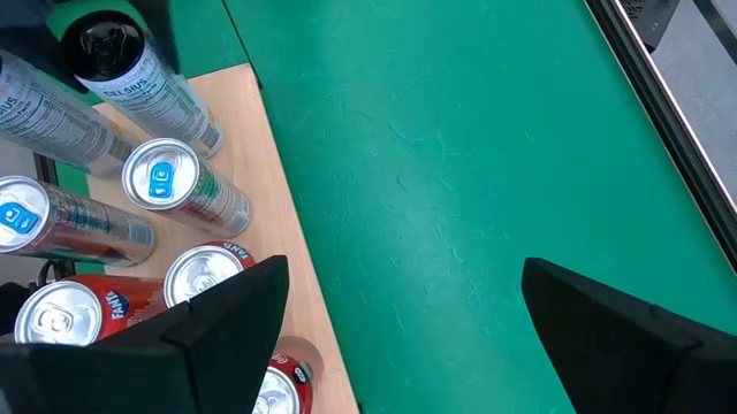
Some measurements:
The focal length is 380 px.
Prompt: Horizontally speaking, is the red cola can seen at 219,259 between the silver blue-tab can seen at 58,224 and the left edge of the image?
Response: no

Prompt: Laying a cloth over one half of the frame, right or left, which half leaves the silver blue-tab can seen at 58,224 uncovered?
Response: right

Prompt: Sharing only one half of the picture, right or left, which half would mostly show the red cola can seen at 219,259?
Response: left

